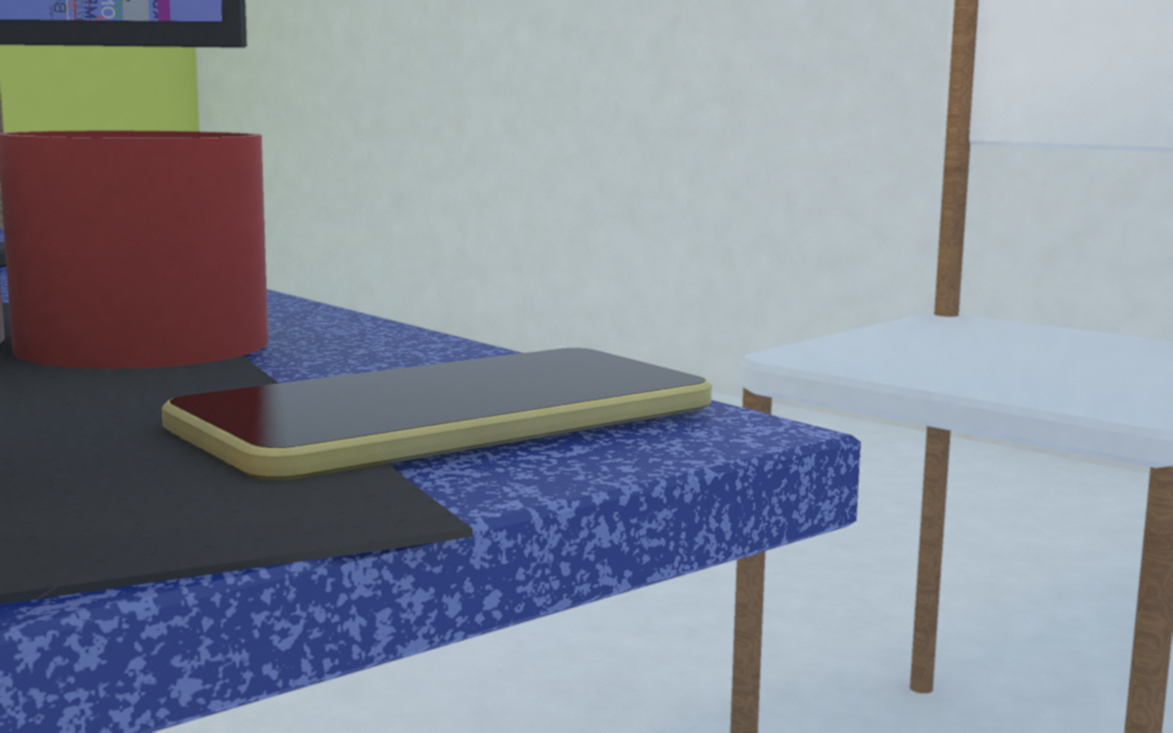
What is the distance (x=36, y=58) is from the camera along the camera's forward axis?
162.15 inches

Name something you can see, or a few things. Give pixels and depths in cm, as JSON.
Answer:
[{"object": "mug", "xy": [134, 246], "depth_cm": 45.5}]

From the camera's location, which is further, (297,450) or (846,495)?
(846,495)

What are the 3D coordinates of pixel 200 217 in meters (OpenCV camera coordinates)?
(-0.132, -0.051, 0.465)

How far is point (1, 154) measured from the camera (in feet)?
1.53

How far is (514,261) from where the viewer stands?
367.6 cm

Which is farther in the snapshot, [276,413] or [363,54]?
[363,54]

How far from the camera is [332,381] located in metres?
0.41

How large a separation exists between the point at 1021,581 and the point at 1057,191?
96.1 cm

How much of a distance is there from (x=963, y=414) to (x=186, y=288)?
80.3cm

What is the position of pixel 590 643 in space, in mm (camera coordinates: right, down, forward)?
(5, 362, 1772)

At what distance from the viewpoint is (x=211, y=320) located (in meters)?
0.47

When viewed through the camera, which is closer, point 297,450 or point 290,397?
point 297,450

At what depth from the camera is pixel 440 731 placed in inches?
59.95

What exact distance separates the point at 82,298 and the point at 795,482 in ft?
0.81

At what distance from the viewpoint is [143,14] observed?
0.64 m

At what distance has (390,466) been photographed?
346 millimetres

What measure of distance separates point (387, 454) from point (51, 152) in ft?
0.61
